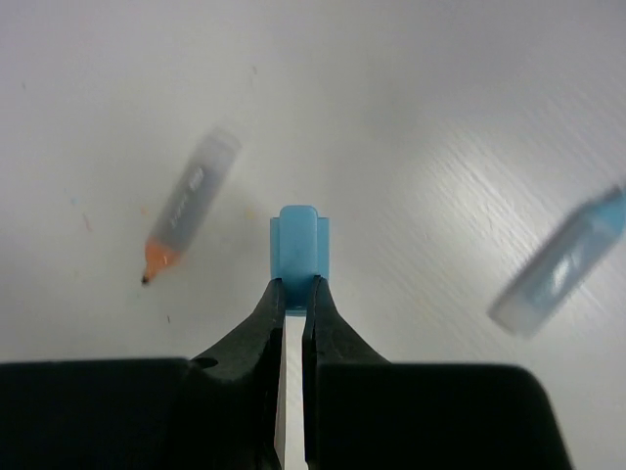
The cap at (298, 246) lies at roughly 0.143 metres from the camera.
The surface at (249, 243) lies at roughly 0.238 metres from the camera.
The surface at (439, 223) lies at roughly 0.227 metres from the camera.
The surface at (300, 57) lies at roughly 0.227 metres from the camera.
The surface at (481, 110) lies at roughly 0.221 metres from the camera.
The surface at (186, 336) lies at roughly 0.246 metres from the camera.
